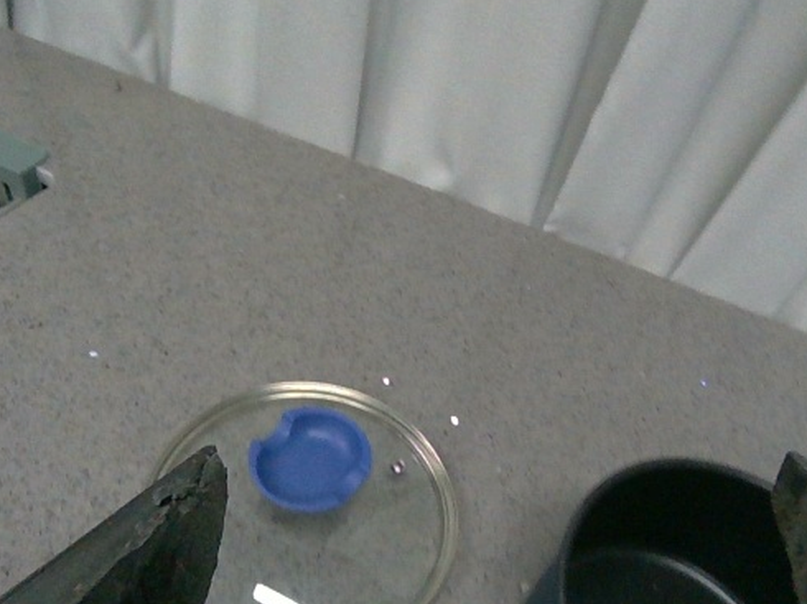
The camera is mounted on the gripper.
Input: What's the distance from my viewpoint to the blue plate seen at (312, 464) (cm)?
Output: 32.8 cm
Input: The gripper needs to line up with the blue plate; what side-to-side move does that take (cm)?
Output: Left 7.1 cm
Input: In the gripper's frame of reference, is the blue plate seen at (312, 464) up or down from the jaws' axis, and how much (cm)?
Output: Down 14.5 cm
